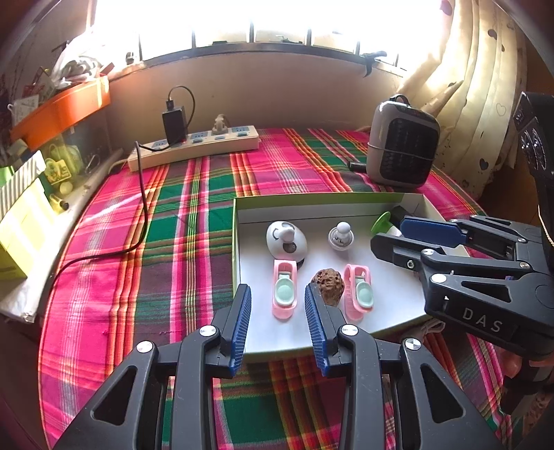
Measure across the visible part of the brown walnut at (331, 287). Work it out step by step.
Actual size ≈ 2.7 cm
Edge pixels: (320, 270), (340, 300)
Size in the image = √((340 − 320)² + (300 − 270)²) = 36 px
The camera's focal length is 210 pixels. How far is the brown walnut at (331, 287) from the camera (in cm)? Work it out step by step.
Distance from the camera = focal length × actual size / size in the image = 210 × 2.7 / 36 = 15.8 cm
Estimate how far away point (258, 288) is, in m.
0.172
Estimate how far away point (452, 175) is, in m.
0.546
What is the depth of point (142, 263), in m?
0.184
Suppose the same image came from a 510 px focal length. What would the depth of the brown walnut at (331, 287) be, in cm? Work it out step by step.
Distance from the camera = focal length × actual size / size in the image = 510 × 2.7 / 36 = 38.2 cm
